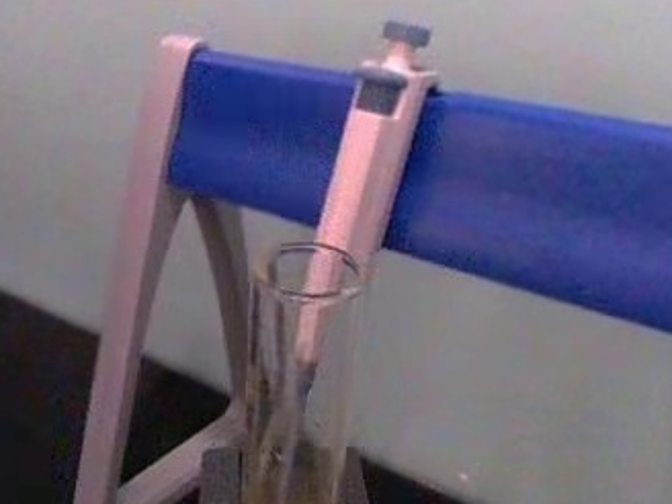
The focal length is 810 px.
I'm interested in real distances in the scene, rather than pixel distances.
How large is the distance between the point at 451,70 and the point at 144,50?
226mm

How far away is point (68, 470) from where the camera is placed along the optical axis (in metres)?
0.49

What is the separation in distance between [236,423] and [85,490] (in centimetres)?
12.8

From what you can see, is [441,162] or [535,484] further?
[535,484]

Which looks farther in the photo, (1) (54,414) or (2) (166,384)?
(2) (166,384)

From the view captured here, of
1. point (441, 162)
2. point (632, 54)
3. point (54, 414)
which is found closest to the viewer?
point (441, 162)

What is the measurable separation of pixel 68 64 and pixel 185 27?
123mm

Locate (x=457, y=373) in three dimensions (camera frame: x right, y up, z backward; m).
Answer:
(0.070, -0.071, -0.490)

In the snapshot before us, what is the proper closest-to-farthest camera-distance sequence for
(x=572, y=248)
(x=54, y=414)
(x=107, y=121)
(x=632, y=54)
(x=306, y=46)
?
1. (x=572, y=248)
2. (x=632, y=54)
3. (x=306, y=46)
4. (x=54, y=414)
5. (x=107, y=121)

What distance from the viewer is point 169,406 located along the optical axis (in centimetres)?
57.1

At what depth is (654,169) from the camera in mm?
285

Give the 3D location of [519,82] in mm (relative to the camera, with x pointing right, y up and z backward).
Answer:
(92, 86, -418)

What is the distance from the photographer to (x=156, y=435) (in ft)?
1.77

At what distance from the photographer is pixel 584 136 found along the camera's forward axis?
297mm

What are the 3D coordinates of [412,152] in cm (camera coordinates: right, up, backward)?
(3.0, 4.0, -32.9)

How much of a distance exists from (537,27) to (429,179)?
0.423ft

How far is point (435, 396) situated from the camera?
50.2 cm

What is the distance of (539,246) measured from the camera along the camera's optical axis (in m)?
0.31

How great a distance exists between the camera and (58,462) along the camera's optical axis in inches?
19.64

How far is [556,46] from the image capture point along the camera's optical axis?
1.321 feet

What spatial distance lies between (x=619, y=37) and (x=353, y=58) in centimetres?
14.4

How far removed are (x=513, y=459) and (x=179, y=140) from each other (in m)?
0.27

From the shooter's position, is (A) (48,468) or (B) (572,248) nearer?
(B) (572,248)
